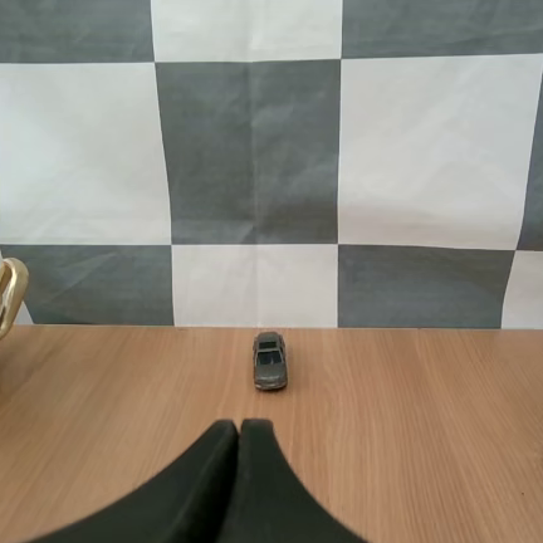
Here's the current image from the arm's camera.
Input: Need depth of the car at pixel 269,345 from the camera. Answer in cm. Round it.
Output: 39 cm
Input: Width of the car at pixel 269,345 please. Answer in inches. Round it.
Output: 1 in
